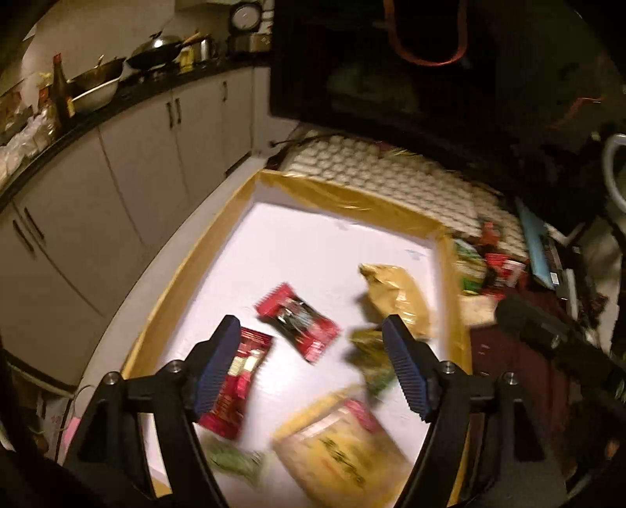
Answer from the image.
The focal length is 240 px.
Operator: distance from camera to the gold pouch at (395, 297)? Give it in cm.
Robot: Approximately 18.7 cm
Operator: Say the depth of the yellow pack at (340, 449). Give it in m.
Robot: Approximately 0.117 m
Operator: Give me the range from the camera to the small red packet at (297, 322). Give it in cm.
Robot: Approximately 17.9 cm
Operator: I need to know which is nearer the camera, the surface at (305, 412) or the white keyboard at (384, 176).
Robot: The surface at (305, 412)
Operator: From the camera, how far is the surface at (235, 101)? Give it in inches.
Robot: Approximately 45.4 in
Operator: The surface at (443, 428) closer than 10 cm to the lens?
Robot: Yes
